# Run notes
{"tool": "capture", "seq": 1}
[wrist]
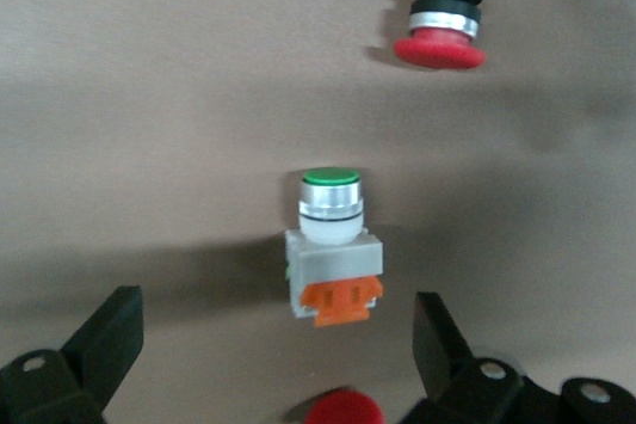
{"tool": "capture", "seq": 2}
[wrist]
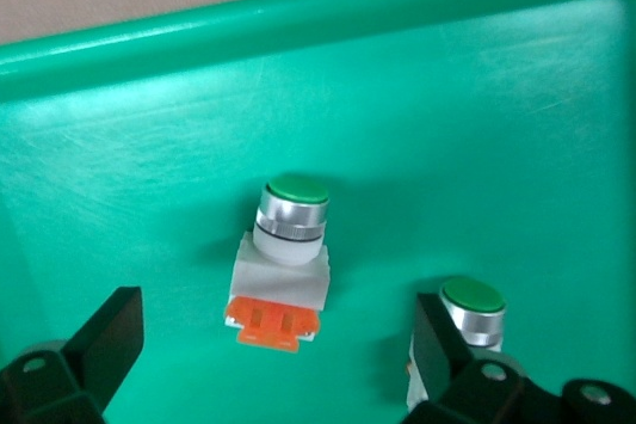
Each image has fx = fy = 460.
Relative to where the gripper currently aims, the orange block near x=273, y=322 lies 0.003 m to the left and 0.006 m down.
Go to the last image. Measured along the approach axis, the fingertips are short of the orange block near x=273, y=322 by 0.011 m.
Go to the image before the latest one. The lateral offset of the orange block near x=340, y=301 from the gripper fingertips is 0.024 m to the right.
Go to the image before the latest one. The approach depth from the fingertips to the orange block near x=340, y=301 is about 0.029 m.
